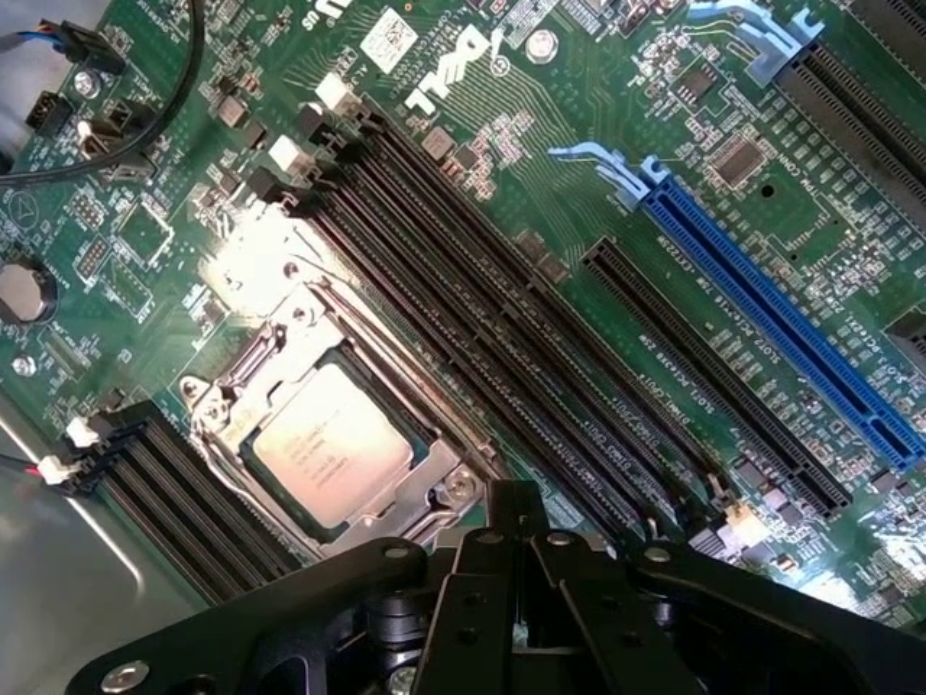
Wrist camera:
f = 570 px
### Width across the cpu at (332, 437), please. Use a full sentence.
From the image, the width of the cpu at (332, 437) is estimated at 38 mm.

